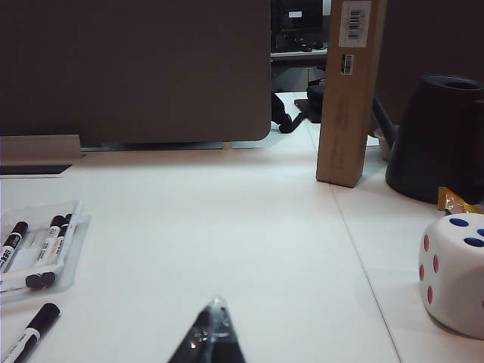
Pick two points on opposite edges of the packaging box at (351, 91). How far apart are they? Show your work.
Real size ≈ 7.5 cm
Opposite edges: (325, 88), (374, 94)
Apparent size = √((374 - 325)² + (94 - 88)²) = 49 px
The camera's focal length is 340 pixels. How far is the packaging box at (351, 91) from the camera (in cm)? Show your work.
Distance from the camera = focal length × real size / apparent size = 340 × 7.5 / 49 = 52.0 cm
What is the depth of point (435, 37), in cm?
65.4
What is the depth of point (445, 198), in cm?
49.4
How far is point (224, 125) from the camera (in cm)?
75.8
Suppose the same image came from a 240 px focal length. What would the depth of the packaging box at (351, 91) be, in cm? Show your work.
Distance from the camera = focal length × real size / apparent size = 240 × 7.5 / 49 = 36.7 cm
